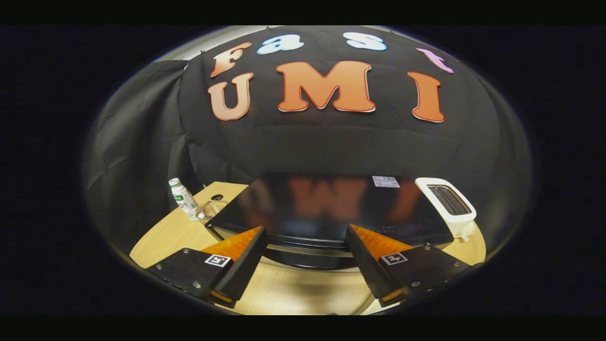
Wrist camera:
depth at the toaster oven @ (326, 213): 9 inches
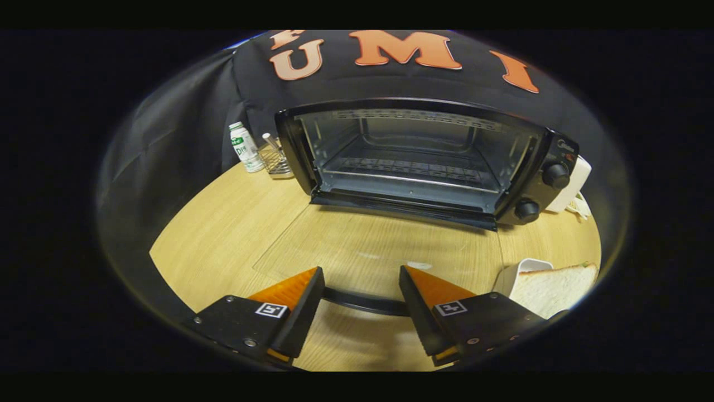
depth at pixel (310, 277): 5 inches
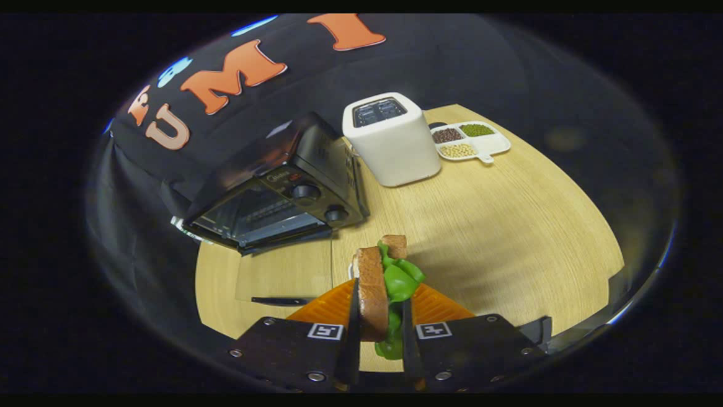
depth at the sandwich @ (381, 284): 5 inches
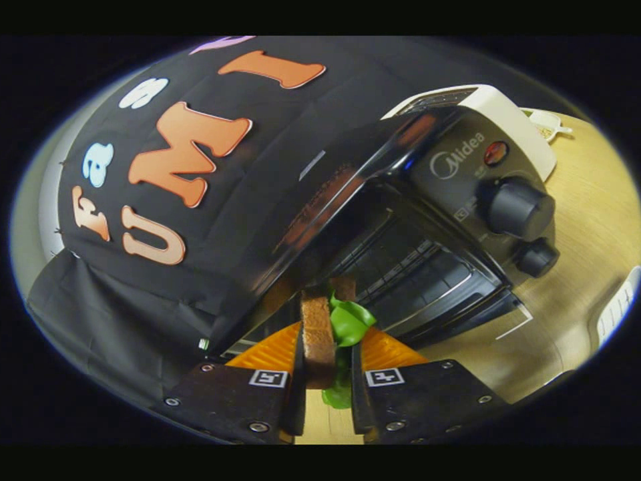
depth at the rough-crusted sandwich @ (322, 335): 4 inches
